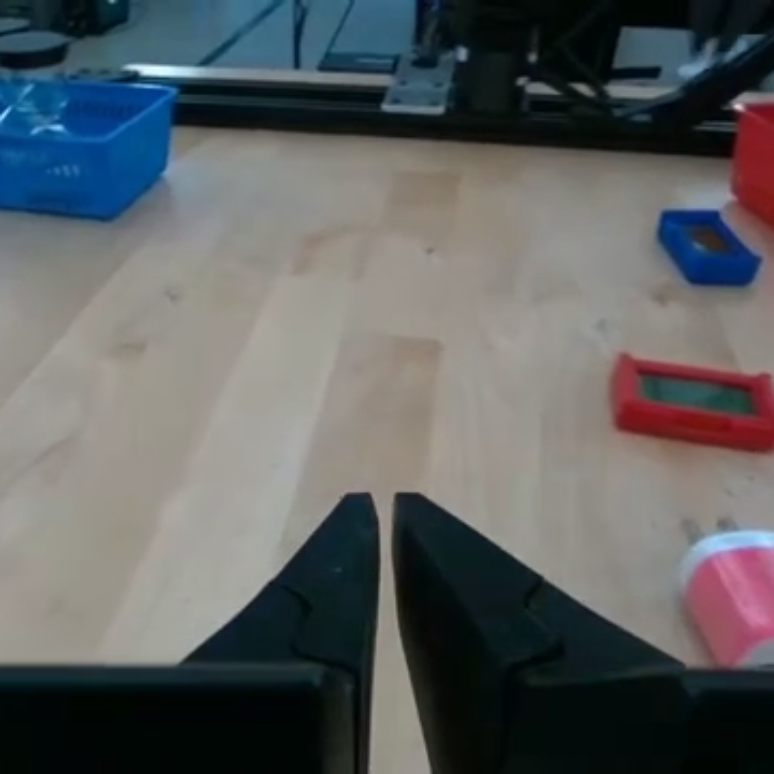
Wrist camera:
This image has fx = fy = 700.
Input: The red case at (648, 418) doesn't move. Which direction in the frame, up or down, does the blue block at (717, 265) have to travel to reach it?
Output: down
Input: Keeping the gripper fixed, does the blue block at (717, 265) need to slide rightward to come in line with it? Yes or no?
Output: no
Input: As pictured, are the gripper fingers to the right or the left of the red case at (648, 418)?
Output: left
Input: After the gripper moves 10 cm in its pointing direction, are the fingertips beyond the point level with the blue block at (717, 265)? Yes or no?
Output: no
